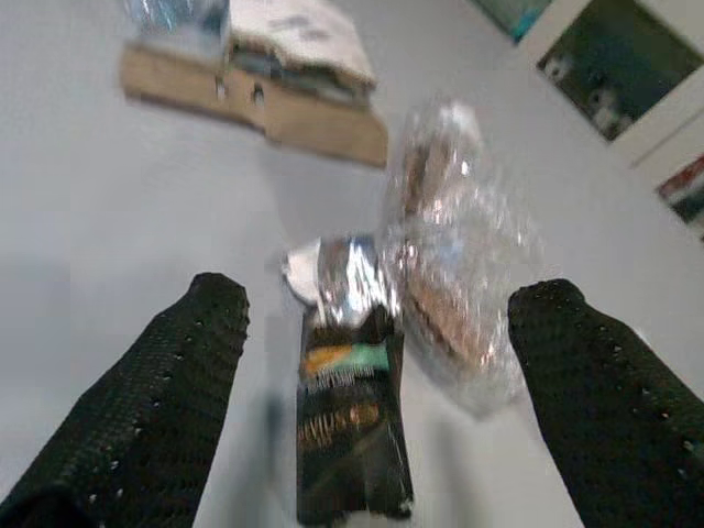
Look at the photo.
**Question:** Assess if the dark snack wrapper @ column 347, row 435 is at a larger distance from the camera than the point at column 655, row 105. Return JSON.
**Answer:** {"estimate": false}

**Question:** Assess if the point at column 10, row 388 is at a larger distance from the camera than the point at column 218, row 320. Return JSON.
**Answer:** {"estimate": true}

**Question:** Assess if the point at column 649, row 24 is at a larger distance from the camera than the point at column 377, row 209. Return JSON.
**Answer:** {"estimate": true}

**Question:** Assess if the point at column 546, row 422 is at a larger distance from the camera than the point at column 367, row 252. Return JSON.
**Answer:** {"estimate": false}

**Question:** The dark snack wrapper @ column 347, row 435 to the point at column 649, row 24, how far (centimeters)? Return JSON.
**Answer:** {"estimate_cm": 100.7}

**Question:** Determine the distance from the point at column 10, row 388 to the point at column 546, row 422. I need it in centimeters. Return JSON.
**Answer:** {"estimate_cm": 14.1}

